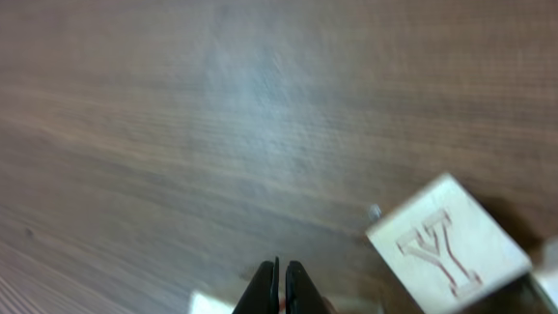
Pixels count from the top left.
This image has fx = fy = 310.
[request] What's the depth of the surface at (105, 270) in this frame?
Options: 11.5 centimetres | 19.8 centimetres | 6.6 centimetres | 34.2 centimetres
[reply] 19.8 centimetres
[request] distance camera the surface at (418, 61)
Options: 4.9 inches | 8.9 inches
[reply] 4.9 inches
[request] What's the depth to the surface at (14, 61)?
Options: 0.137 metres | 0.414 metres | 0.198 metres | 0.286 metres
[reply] 0.286 metres
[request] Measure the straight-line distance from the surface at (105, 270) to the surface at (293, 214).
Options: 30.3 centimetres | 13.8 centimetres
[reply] 13.8 centimetres
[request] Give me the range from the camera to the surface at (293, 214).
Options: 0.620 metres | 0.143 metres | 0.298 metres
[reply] 0.143 metres
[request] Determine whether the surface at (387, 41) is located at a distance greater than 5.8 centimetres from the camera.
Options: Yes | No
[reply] Yes
